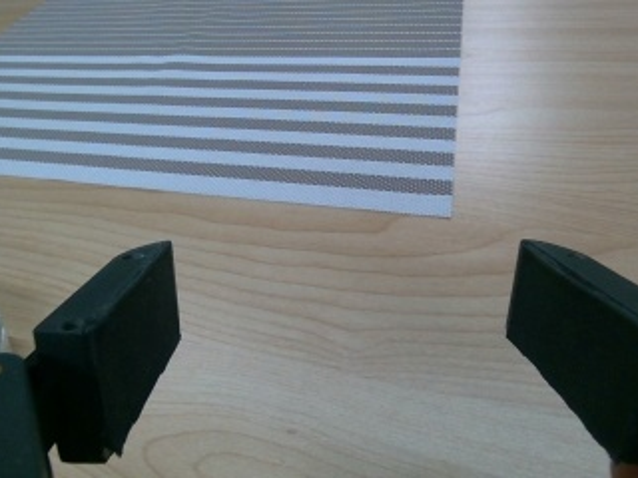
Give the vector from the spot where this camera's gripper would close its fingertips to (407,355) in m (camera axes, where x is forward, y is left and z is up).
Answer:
(0.059, -0.029, -0.040)

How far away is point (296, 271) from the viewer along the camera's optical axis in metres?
0.20

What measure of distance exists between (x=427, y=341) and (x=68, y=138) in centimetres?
27.2

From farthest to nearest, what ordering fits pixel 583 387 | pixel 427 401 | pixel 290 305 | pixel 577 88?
pixel 577 88, pixel 290 305, pixel 427 401, pixel 583 387

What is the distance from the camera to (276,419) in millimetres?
161

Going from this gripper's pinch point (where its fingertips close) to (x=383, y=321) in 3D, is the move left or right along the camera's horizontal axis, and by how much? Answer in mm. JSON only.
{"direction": "right", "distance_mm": 21}

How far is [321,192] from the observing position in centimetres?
23.4

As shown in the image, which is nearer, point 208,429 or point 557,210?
point 208,429

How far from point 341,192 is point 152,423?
14.0 centimetres

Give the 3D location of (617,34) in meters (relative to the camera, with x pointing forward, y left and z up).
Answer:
(0.299, -0.204, 0.140)

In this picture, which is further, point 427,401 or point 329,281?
point 329,281

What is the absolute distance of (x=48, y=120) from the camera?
1.028ft

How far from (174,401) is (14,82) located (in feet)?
1.11

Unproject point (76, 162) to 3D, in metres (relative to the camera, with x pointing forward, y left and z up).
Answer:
(0.277, 0.157, 0.050)

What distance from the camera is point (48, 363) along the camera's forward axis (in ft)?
0.20

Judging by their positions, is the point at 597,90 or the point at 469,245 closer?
the point at 469,245

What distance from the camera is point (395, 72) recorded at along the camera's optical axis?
30.0 cm

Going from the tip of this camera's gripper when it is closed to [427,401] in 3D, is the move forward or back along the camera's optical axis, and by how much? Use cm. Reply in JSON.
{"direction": "forward", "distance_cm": 4.7}

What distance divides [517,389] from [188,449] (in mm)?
122

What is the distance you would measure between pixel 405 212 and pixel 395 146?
0.05 metres

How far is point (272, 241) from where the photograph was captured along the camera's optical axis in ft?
0.71

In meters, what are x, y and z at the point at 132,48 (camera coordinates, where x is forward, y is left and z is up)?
(0.372, 0.163, 0.166)

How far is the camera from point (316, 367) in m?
0.17

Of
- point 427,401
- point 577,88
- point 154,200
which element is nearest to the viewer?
point 427,401

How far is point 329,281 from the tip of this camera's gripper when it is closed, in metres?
0.09

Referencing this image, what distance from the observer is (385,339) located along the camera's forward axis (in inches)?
6.97

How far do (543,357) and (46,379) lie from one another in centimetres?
8.5
